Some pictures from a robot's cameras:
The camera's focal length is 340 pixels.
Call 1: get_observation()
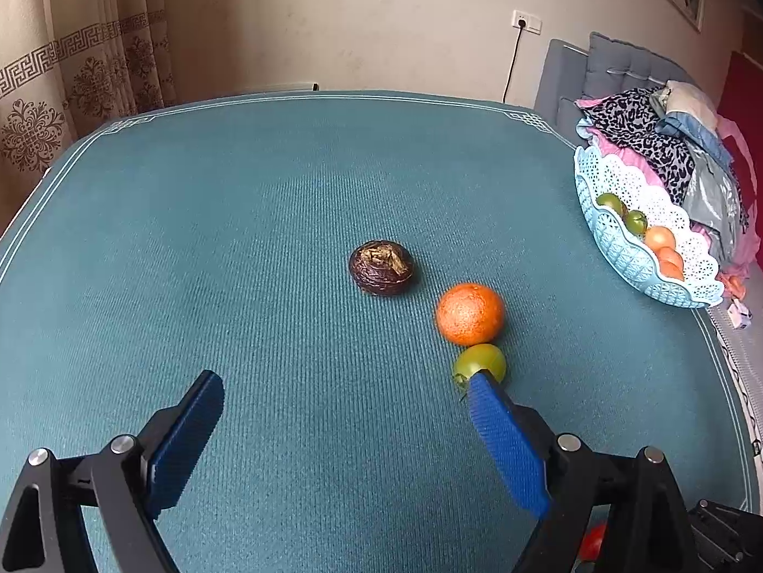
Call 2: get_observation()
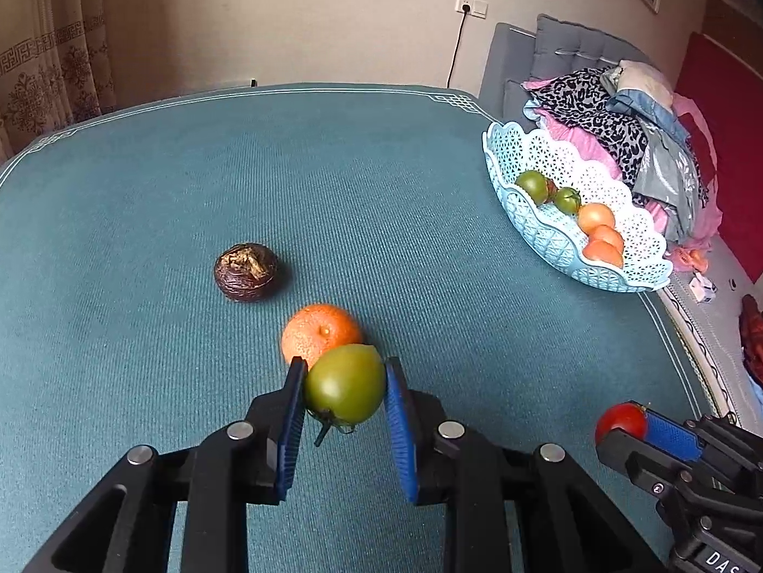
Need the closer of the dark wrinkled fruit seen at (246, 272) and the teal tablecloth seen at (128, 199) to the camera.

The dark wrinkled fruit.

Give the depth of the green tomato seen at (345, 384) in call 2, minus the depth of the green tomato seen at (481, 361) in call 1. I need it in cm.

-5.4 centimeters.

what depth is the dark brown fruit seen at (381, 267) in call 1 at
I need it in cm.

Approx. 19.6 centimeters.

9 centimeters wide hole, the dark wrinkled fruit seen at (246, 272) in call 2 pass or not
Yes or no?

Yes.

